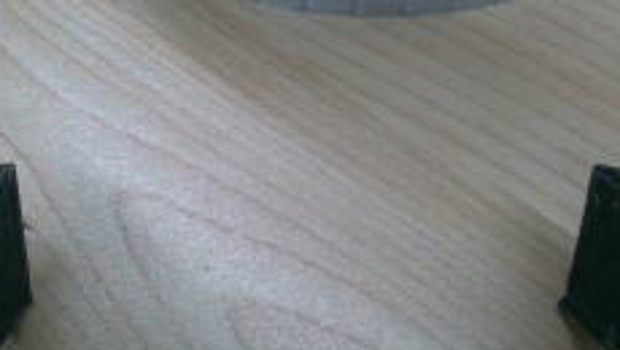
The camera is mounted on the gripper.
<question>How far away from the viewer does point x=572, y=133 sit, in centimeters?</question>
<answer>11.5</answer>
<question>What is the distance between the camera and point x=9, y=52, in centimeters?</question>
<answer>11.2</answer>
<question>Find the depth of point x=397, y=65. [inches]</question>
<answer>4.7</answer>
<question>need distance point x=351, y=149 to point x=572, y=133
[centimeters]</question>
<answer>4.2</answer>
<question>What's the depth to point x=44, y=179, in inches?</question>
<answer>4.0</answer>
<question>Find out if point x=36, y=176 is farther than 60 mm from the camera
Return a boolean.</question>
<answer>True</answer>
